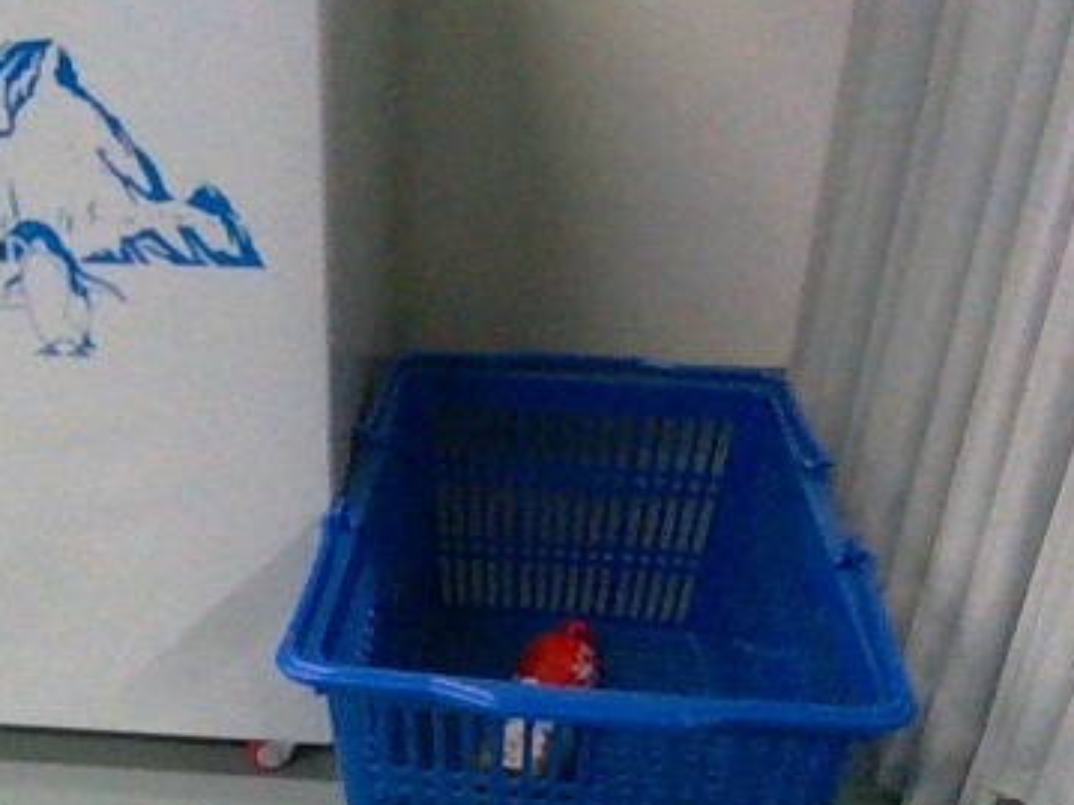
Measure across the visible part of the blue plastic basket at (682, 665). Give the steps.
Real size: about 32.2 cm
Endpoints: (287, 630), (907, 686)
Size in pixels = sqrt((907 - 287)^2 + (686 - 630)^2) = 623 px
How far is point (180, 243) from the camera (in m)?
0.68
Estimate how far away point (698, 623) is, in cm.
103.0
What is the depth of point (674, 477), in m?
0.98
